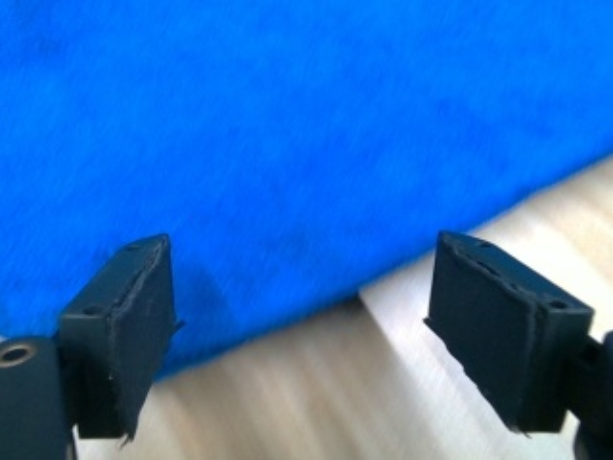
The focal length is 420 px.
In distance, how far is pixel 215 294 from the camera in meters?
0.117

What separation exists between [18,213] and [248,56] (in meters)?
0.093

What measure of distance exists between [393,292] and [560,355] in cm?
6.0

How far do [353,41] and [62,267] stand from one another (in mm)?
129

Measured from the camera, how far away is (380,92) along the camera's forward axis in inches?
6.03

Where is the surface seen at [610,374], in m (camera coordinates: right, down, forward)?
(0.042, 0.020, 0.061)

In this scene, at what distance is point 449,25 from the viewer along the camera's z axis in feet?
0.561

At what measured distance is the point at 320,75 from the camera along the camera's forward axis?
15.2 cm

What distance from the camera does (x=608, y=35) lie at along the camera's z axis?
0.594 ft

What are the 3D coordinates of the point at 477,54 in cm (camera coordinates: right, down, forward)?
(6.6, -6.8, 16.7)

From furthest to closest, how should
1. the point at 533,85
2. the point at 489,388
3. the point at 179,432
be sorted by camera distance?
the point at 533,85, the point at 179,432, the point at 489,388

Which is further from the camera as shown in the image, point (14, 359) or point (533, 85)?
point (533, 85)

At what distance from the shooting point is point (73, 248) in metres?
0.098

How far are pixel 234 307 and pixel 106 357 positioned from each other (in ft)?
0.185

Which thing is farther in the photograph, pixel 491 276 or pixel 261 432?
pixel 261 432

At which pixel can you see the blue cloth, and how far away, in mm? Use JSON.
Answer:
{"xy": [294, 144], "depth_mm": 140}

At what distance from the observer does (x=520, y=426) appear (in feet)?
0.238

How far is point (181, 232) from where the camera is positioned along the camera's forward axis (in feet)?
0.401
